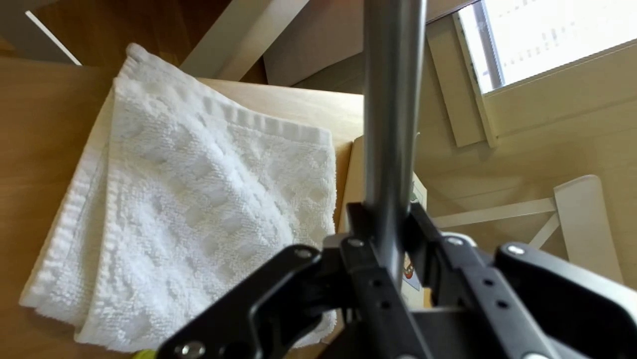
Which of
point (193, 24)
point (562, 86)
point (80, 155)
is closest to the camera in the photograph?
point (80, 155)

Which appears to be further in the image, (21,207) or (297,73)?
(297,73)

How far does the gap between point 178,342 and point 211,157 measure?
129 mm

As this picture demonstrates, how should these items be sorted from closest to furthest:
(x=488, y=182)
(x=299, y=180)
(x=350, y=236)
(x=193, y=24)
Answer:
1. (x=350, y=236)
2. (x=299, y=180)
3. (x=488, y=182)
4. (x=193, y=24)

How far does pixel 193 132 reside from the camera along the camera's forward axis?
0.195 m

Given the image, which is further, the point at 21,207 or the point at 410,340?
the point at 21,207

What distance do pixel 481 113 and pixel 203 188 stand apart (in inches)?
38.67

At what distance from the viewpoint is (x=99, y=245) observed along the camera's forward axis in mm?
164

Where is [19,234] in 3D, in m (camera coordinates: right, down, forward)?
(-0.130, 0.023, 0.158)

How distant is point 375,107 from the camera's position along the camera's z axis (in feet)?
0.443

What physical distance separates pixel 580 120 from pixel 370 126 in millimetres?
997

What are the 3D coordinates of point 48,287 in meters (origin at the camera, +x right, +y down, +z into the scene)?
(-0.109, 0.042, 0.146)

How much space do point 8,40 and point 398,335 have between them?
1.023ft

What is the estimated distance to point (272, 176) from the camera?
239 mm

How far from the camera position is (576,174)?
36.65 inches

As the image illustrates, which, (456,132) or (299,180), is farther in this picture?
(456,132)

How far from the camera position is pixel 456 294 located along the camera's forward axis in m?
0.102

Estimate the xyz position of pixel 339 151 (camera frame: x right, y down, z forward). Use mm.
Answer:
(18, -30, 354)

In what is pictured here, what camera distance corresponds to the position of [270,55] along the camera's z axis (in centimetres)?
133.0

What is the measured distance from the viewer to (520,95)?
3.183 ft

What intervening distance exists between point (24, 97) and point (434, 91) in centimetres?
105.6

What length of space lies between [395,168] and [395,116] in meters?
0.021

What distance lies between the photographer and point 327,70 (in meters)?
1.240
